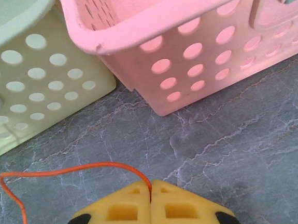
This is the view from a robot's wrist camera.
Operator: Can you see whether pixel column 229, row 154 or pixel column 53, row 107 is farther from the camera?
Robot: Pixel column 53, row 107 lies farther out.
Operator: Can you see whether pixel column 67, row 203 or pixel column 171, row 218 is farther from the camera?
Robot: Pixel column 67, row 203 lies farther out.
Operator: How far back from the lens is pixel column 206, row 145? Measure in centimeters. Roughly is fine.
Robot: About 12 cm from the camera.
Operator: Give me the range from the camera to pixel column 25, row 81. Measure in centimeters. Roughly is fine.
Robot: Close to 11 cm.
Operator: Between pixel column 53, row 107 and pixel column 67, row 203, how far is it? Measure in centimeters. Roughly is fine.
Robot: I'd say 7 cm.
